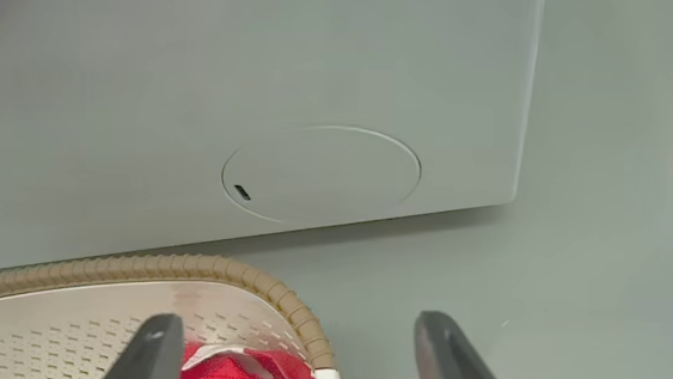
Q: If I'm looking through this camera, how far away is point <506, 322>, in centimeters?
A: 37.0 centimeters.
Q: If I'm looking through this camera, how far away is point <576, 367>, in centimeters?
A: 34.4 centimeters.
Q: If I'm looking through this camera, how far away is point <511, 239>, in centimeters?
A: 40.1 centimeters.
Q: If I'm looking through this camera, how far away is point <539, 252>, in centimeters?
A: 39.1 centimeters.
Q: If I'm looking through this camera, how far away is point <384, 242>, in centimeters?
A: 42.3 centimeters.
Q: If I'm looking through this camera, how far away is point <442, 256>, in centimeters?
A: 40.7 centimeters.
